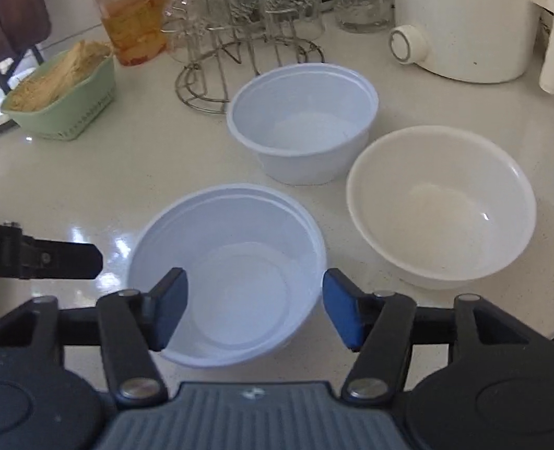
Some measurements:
What is the distance between pixel [25, 134] and the white bowl @ [440, 206], measured point to point? (Unit: centimetres) Leave out the unit. Answer: 49.2
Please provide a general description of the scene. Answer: Several pale, empty bowls stand on a light-coloured tabletop, with a black gripper in the foreground. Behind them are a wire rack, some glassware, a white vessel and a green container holding something tan.
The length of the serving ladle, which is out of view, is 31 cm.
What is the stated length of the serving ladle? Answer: The stated length of the serving ladle is 31 cm.
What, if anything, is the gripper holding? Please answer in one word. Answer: Nothing.
Of the white bowl @ [440, 206] and the point @ [127, 8], which lies nearer to the camera? Answer: white bowl
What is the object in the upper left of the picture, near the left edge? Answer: It is a light green basket-like container holding something tan.
How far is the point @ [127, 8] to the green basket @ [67, 96]? (Unit: centimetres) Leave out the unit. Answer: 18.4
From this vantage point, how far off is the green basket @ [67, 96]? (Unit: centimetres) Leave out the unit. Answer: 34.3
